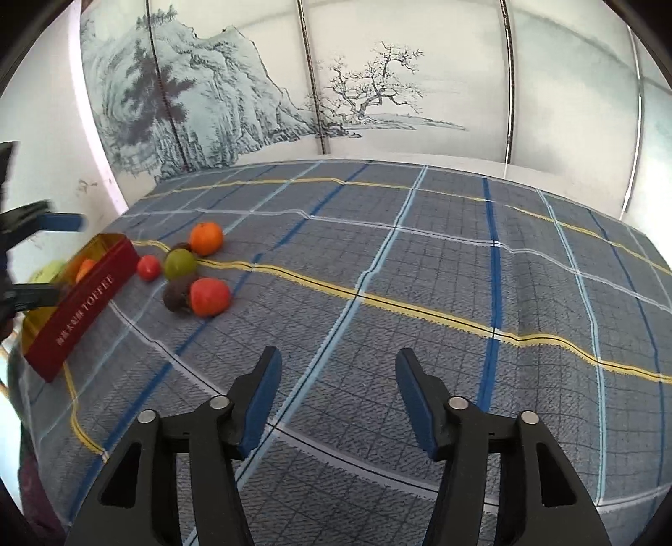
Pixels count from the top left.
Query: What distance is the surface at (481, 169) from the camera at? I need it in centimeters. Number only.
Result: 39
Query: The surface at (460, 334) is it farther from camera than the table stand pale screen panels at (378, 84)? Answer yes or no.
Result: No.
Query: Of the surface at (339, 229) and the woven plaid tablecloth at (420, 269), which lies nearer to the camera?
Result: woven plaid tablecloth at (420, 269)
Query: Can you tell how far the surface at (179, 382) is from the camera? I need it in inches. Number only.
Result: 6
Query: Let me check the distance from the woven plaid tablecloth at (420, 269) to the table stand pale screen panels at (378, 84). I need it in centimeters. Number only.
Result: 55
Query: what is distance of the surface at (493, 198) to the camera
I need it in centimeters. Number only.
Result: 30
